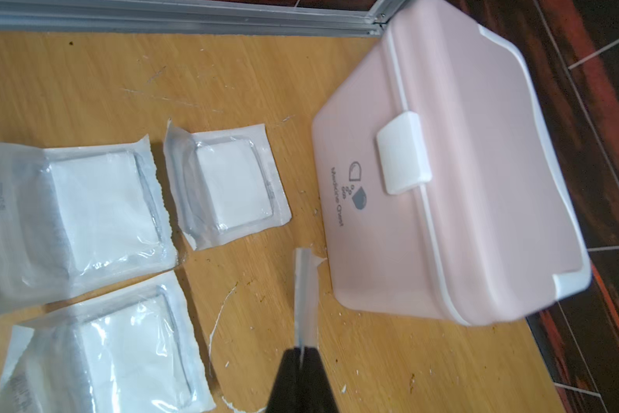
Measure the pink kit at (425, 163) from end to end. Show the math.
Actual size ≈ 19.6 cm
Edge pixels: (384, 34), (478, 326)
Apparent size = √((478 − 384)² + (326 − 34)²) = 307 px
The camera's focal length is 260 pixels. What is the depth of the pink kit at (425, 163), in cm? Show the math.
Distance = focal length × actual size ÷ apparent size = 260 × 19.6 ÷ 307 = 16.6 cm
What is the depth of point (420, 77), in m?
0.173
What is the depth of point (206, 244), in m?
0.218
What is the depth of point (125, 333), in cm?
17.9
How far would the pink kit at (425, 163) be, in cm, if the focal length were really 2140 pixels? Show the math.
Distance = focal length × actual size ÷ apparent size = 2140 × 19.6 ÷ 307 = 136.6 cm
